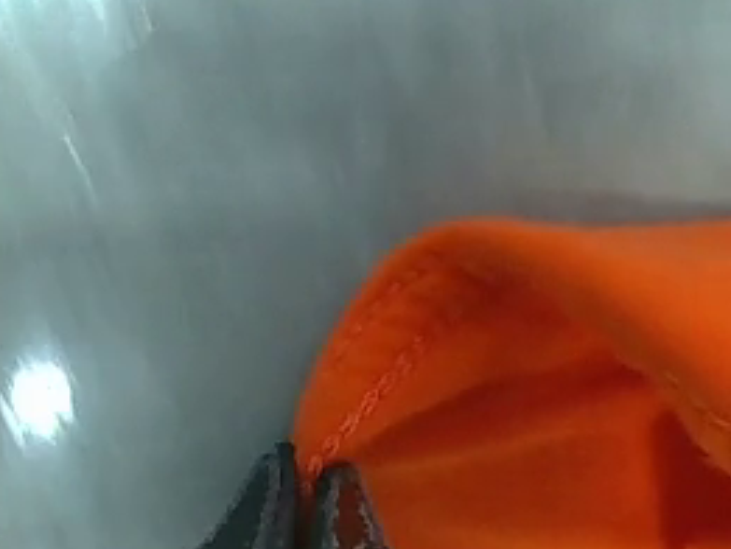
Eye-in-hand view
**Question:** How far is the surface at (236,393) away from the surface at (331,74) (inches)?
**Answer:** roughly 1.7 inches

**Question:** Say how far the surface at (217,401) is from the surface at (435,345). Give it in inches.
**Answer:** roughly 1.2 inches

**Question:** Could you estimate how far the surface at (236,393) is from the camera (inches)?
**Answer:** roughly 5.8 inches

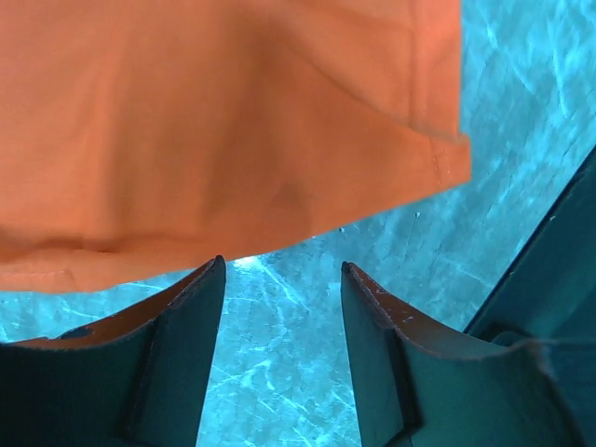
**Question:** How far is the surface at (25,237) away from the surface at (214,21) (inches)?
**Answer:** roughly 5.0 inches

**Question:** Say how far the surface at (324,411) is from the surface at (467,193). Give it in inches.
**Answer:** roughly 6.7 inches

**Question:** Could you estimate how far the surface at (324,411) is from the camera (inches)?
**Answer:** roughly 9.7 inches

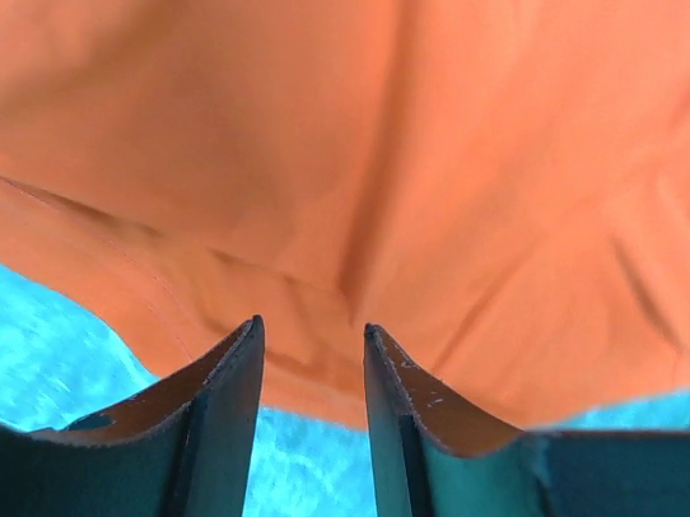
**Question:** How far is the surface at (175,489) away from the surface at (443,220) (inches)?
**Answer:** roughly 6.8 inches

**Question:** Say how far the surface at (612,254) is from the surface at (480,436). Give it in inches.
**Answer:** roughly 8.9 inches

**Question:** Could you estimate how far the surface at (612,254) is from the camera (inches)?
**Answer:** roughly 10.3 inches

